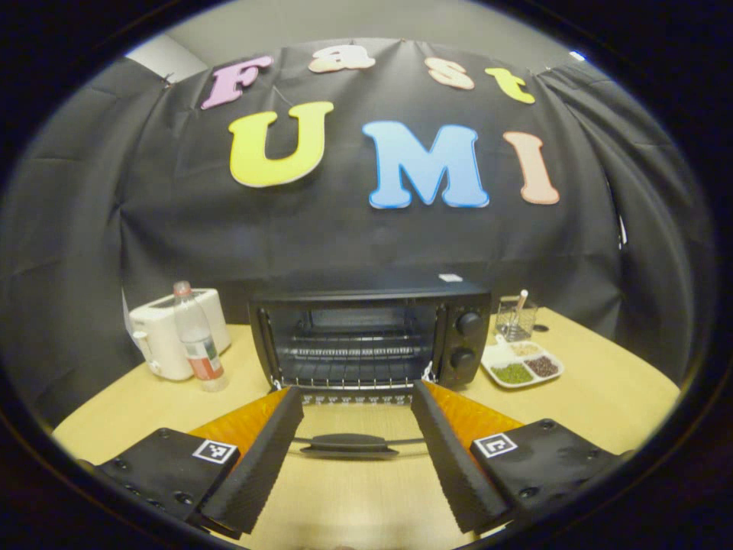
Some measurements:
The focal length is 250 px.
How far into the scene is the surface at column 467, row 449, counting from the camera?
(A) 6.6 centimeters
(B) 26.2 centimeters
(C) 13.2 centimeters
(A)
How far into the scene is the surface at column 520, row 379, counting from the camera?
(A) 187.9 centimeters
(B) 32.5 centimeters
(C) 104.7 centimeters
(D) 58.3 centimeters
(B)
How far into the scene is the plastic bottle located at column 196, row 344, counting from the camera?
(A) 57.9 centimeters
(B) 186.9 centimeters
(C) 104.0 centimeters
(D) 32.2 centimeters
(D)
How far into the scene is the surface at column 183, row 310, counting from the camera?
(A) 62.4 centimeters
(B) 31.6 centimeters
(B)
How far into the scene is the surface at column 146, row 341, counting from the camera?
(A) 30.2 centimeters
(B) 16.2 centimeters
(A)
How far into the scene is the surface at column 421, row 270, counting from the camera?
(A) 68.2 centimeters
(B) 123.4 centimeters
(A)
